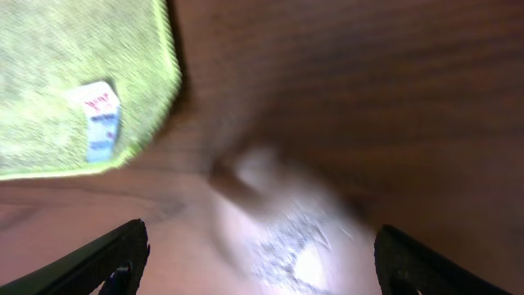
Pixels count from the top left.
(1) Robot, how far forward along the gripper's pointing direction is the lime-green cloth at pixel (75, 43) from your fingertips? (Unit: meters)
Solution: 0.06 meters along the approach axis.
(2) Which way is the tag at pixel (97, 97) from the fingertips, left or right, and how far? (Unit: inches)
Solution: My estimate is 3 inches to the left.
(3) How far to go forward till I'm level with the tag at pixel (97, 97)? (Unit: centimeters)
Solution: Approx. 5 centimeters.
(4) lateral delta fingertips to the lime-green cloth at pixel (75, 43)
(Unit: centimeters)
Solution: Roughly 9 centimeters to the left for the lime-green cloth at pixel (75, 43).
